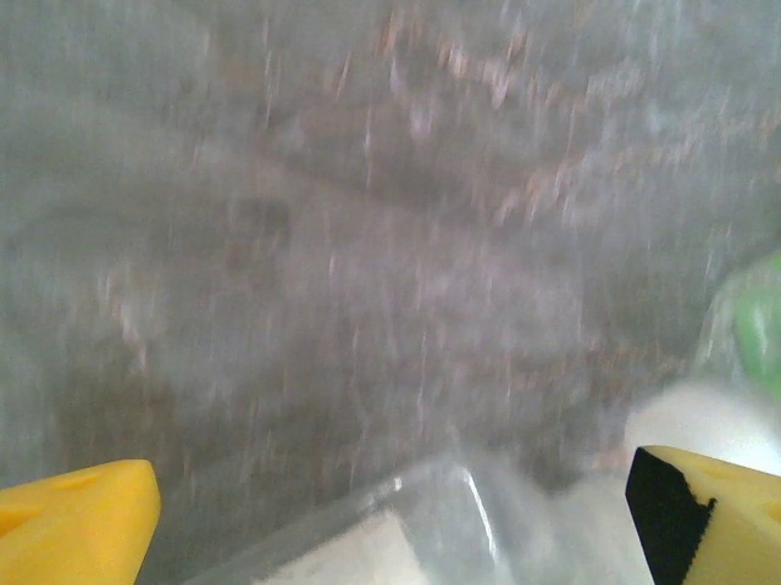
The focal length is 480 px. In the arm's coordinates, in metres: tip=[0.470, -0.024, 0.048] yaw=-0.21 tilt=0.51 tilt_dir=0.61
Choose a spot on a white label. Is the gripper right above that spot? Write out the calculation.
White label: pixel (370, 555)
Spot straight below the gripper: (348, 419)
Error right in the image ≈ 0.005 m
Error up in the image ≈ -0.040 m
Image right, in the arm's axes = (cos(yaw), sin(yaw)) = (cos(-0.21), sin(-0.21)) = (0.978, -0.208)
Image up, in the arm's axes = (-sin(yaw), cos(yaw)) = (0.208, 0.978)
Move = error right × image right + error up × image up = 0.005 × (0.978, -0.208) + (-0.040) × (0.208, 0.978) = (-0.003, -0.040) m
New position = tip + move = (0.470, -0.024) + (-0.003, -0.040) = (0.467, -0.064) m
Length of the move = √((-0.003)² + (-0.040)²) = 0.040 m
Lined up (within 0.02 m)? 0.040 ≥ 0.02, so no
